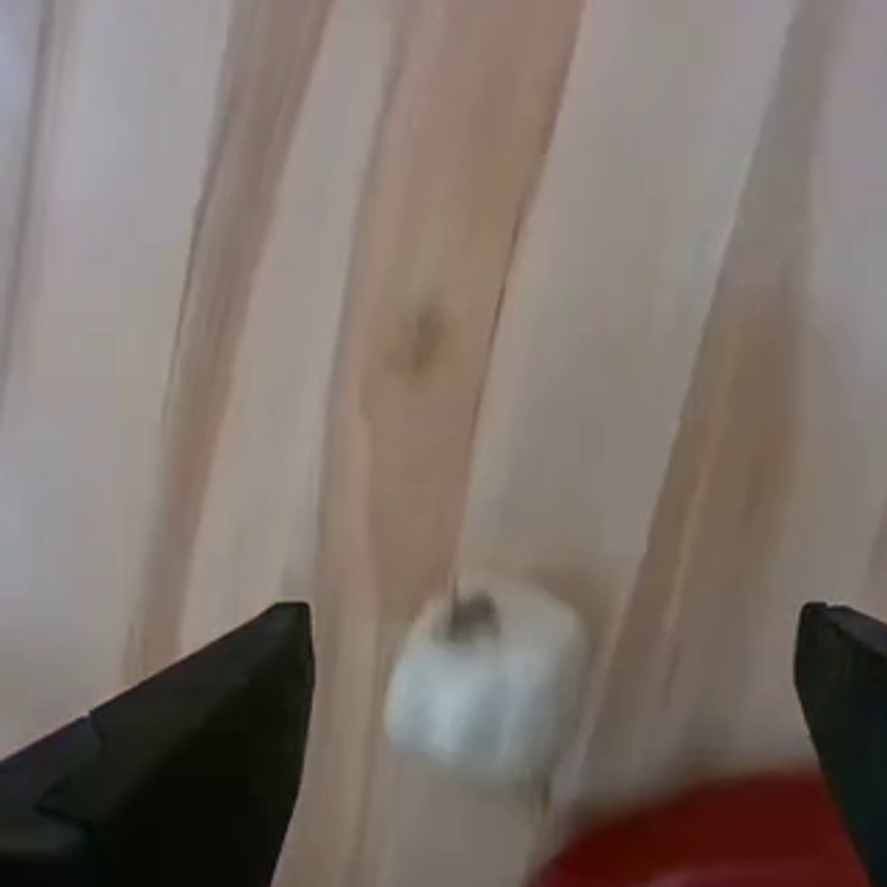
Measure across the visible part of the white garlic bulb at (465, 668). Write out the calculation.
True size ≈ 3.9 cm
Endpoints: (405, 643), (578, 715)
Size in the image = sqrt((578 - 405)^2 + (715 - 643)^2) = 187 px
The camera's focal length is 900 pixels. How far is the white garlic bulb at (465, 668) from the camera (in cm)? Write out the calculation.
Depth = focal length * true size / size in the image = 900 * 3.9 / 187 = 18.8 cm
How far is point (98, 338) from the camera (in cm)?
24.1
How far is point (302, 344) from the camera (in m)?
0.224
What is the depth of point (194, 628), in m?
0.245
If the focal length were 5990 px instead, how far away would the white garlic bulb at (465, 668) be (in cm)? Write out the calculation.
Depth = focal length * true size / size in the image = 5990 * 3.9 / 187 = 124.9 cm
